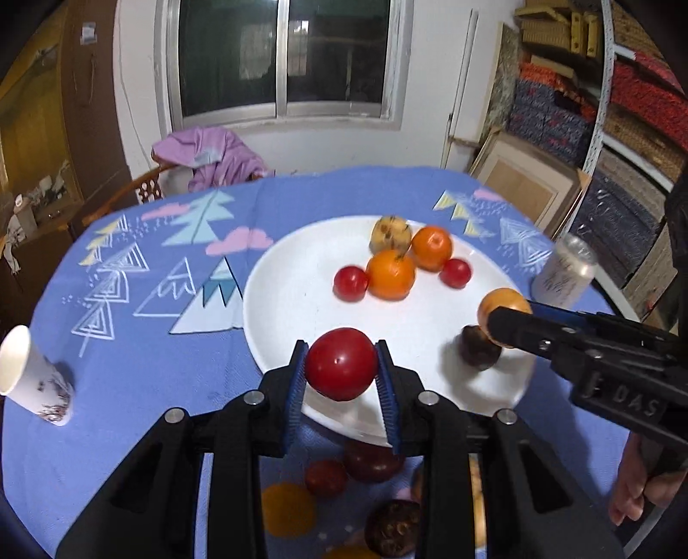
From this view, does the red fruit located at x=341, y=363 appear narrower than 0.5 in?
Answer:
no
In image coordinates, is the red fruit located at x=341, y=363 located right or left of the cloth located at x=142, y=370?
Answer:
right
Relative to the red fruit located at x=341, y=363, is the cloth located at x=142, y=370 closer to or farther from the camera?
Answer:
farther
